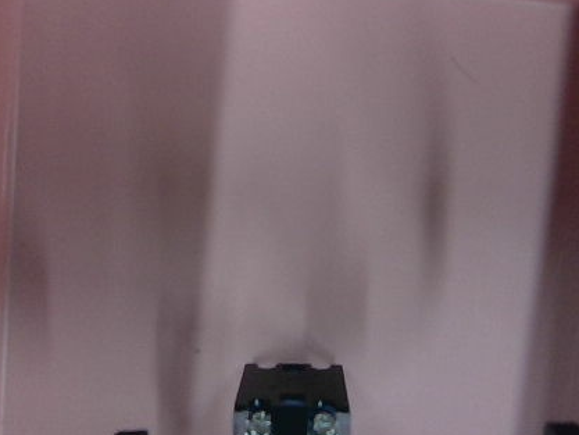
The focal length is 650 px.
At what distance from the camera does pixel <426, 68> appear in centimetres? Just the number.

18.4

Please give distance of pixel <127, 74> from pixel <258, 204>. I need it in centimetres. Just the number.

5.3

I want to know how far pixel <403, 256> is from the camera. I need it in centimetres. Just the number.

19.1

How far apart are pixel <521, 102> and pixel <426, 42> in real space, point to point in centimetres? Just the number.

3.2

